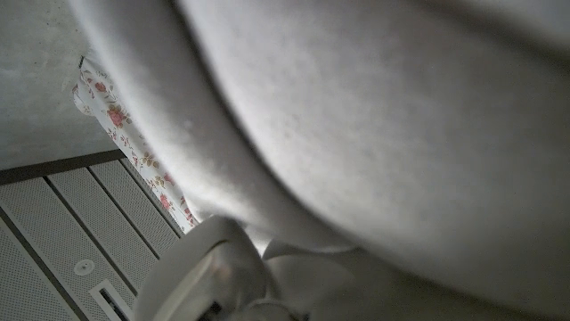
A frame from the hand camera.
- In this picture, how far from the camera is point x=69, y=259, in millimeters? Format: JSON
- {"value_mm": 1004}
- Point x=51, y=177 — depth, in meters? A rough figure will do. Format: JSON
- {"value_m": 1.13}
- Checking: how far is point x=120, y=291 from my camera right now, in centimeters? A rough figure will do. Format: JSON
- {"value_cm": 107}
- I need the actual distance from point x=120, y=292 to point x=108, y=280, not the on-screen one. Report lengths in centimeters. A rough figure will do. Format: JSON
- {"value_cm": 9}
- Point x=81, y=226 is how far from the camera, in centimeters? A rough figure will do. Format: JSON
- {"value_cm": 111}
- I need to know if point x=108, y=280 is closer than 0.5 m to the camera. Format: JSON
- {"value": false}
